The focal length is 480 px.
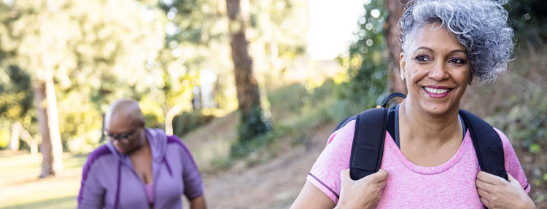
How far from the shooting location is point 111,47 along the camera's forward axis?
2133cm

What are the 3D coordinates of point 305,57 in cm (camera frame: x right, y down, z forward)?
(303, -446, 4566)

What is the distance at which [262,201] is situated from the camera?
30.4ft

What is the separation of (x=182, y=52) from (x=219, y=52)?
2.20 meters

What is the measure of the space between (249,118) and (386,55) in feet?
33.4

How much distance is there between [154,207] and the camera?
12.2 ft

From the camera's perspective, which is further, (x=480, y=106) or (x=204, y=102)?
(x=204, y=102)

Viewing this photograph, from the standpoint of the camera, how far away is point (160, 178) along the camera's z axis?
377 cm

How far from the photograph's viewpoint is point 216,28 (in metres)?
25.4

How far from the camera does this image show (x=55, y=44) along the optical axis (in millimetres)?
18797

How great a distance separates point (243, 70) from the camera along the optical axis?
15.1 meters

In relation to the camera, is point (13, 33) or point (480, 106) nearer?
point (480, 106)

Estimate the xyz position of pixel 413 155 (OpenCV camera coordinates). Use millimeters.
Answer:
(563, 205, 1918)

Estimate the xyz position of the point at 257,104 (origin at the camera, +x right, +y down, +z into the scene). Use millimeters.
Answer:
(-503, 0, 15336)

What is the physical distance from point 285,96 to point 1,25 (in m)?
12.6

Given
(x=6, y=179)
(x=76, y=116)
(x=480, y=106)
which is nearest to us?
(x=480, y=106)

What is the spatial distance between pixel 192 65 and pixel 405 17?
27574 mm

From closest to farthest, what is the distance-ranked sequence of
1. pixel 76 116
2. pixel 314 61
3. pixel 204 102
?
pixel 314 61, pixel 76 116, pixel 204 102

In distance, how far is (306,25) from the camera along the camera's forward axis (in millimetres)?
41219

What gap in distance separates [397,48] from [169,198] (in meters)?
2.75

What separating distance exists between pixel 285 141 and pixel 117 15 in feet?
36.7

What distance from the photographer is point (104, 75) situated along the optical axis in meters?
22.3
